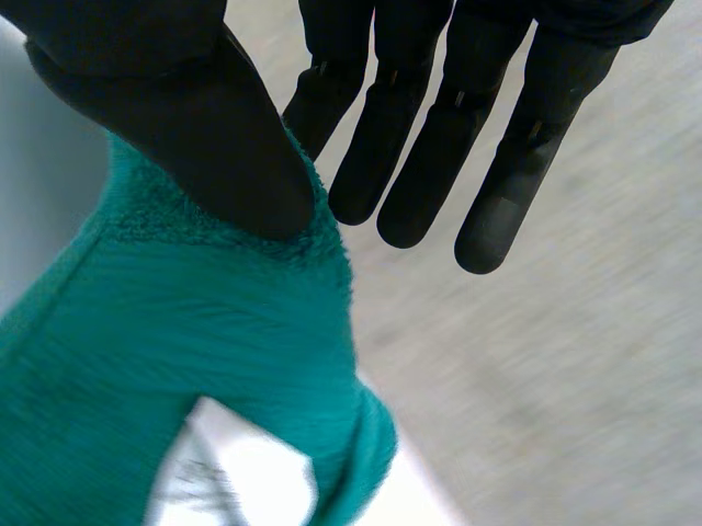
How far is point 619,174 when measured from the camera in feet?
1.732

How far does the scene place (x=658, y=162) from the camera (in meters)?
0.516

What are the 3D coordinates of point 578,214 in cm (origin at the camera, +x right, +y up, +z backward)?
(29.0, 5.7, -53.8)

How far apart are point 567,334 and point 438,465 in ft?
0.778

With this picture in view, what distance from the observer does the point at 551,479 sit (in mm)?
527

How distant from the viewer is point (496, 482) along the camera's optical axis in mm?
544

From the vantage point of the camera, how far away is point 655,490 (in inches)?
19.46

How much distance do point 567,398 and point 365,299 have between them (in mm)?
283

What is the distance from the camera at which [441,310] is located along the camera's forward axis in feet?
1.900

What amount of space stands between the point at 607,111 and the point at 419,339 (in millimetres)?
375

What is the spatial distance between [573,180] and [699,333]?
0.227m

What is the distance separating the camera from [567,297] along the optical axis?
53.5cm

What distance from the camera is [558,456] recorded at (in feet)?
1.725

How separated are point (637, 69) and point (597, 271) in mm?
256

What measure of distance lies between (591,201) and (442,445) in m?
0.366

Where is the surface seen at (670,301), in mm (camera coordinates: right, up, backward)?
(380, -50, -503)

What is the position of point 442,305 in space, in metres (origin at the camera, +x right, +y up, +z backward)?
(0.128, -0.061, -0.579)

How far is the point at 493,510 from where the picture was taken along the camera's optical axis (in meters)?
0.543
